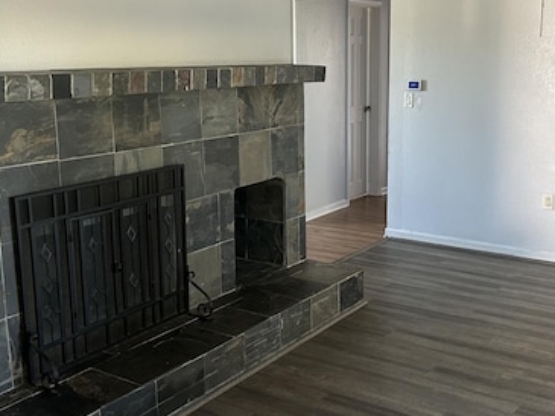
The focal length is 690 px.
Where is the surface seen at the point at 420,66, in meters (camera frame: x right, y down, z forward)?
(1.14, -1.13, 5.38)

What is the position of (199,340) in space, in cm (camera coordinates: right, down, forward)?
(-36, 62, 327)

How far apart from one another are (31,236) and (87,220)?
279 millimetres

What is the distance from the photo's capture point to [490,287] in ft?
15.0

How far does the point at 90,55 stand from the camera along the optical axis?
10.1ft

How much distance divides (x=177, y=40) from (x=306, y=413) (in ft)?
6.32

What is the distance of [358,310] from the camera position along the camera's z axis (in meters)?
4.21

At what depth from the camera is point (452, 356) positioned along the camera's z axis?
141 inches

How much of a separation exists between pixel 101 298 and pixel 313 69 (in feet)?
6.24

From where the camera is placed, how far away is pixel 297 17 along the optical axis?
6.16 m

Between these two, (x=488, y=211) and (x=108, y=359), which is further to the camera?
(x=488, y=211)

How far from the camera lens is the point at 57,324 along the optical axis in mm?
2976

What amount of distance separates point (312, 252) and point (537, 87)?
2.12 metres

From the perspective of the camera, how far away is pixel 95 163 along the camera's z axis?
3.05m

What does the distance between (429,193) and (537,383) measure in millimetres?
2475

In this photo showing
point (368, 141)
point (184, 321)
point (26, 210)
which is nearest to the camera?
point (26, 210)

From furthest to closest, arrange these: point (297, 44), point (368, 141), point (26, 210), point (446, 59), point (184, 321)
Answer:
point (368, 141) > point (297, 44) > point (446, 59) > point (184, 321) > point (26, 210)

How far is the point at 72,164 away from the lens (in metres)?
2.96

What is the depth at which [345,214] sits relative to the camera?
6.79 m

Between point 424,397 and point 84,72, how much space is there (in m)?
2.07

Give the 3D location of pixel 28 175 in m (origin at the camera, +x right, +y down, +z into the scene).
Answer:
(-1.00, -0.13, 2.79)

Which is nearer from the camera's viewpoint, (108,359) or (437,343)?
(108,359)

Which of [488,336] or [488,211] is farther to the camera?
[488,211]
